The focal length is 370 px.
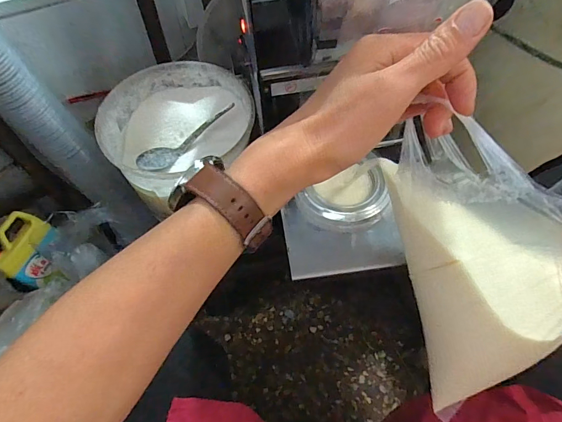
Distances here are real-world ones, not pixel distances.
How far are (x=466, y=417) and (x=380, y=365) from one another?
0.482 m

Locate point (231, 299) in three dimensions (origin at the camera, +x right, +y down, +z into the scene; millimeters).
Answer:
(-129, 228, 939)

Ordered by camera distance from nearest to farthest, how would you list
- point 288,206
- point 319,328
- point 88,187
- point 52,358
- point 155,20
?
1. point 52,358
2. point 288,206
3. point 155,20
4. point 88,187
5. point 319,328

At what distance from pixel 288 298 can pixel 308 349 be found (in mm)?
133

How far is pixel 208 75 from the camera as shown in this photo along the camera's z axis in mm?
564

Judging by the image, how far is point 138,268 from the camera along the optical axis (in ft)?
0.647

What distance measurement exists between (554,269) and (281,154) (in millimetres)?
227

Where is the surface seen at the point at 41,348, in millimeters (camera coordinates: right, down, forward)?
(-117, 67, 176)

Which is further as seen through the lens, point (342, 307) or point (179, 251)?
point (342, 307)

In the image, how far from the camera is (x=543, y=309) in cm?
29.5

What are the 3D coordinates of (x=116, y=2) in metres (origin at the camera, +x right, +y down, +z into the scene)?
(-0.315, -0.398, 0.703)

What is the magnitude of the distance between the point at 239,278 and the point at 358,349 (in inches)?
13.55

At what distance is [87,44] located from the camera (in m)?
0.719

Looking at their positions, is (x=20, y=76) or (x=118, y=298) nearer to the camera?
(x=118, y=298)

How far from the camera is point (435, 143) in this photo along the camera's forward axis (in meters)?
0.343

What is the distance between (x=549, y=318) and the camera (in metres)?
0.294

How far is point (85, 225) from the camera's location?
77.0cm

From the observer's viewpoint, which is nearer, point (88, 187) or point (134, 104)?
point (134, 104)

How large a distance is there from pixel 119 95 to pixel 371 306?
0.740m

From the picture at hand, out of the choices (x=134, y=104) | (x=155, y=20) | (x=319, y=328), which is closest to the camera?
(x=134, y=104)

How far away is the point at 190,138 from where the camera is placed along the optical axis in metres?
0.541

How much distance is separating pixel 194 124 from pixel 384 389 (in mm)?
727

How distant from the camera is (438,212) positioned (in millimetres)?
349
